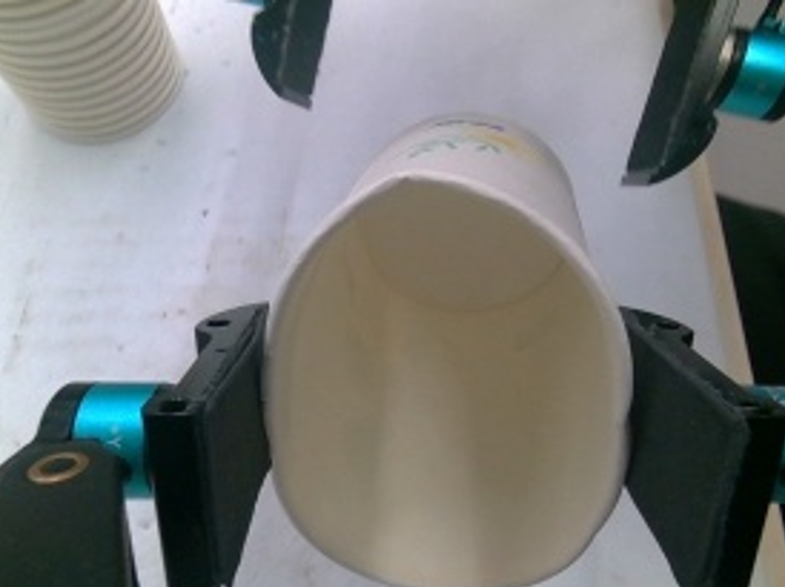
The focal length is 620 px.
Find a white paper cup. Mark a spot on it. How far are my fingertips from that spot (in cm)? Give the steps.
Where the fingertips would meet: pixel (434, 384), depth ≈ 11.4 cm
White paper cup: pixel (451, 350), depth ≈ 15.1 cm
Ahead = object depth - fingertip depth = 15.1 - 11.4 = 3.7 cm
Right of the fingertips ≈ 0.7 cm
Down from the fingertips ≈ -0.6 cm
Distance = sqrt(ahead^2 + right^2 + down^2) = sqrt(3.7^2 + 0.7^2 + (-0.6)^2) = 3.8 cm
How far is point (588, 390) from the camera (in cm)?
10.5
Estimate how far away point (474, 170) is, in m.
0.09
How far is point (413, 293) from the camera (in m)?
0.16
